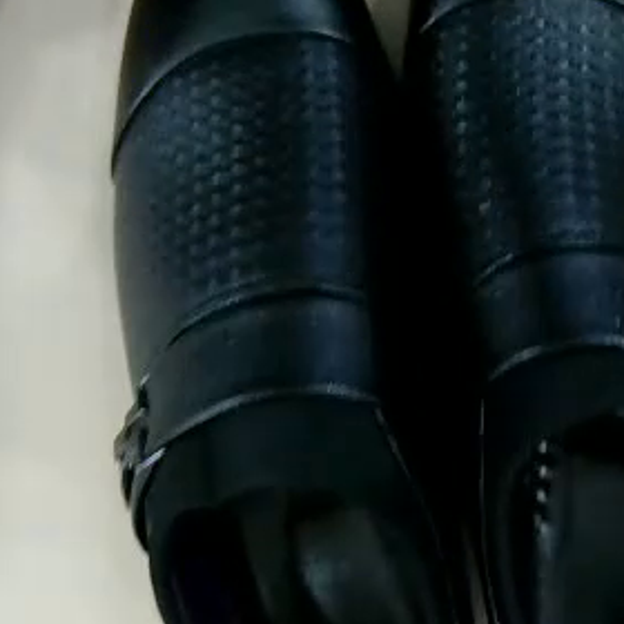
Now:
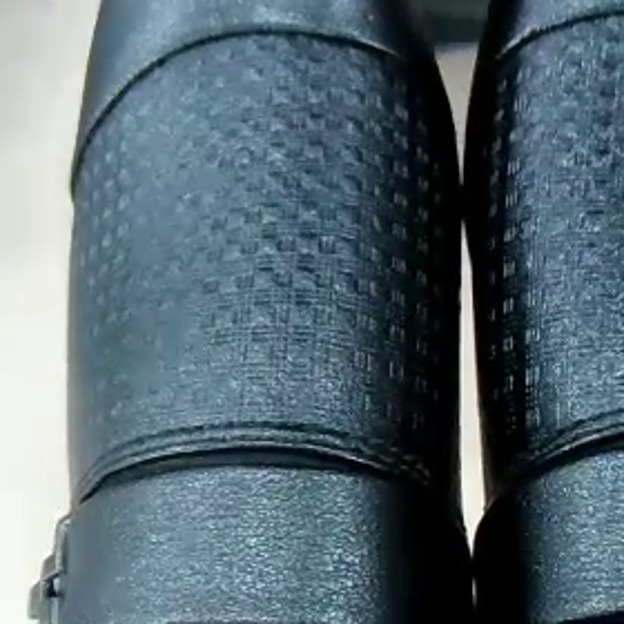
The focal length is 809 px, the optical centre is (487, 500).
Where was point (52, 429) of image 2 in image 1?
out of view
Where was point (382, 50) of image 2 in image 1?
moved
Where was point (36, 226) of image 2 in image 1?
out of view
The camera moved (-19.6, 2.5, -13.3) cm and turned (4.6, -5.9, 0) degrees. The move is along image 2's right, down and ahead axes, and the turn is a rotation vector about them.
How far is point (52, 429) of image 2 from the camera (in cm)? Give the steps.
Match in image 1: out of view, so can't triangulate
Depth by eye ≈ 40.4 cm
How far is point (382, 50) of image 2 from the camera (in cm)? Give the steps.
Match in image 1: it moved, so can't triangulate
Depth by eye ≈ 11.8 cm
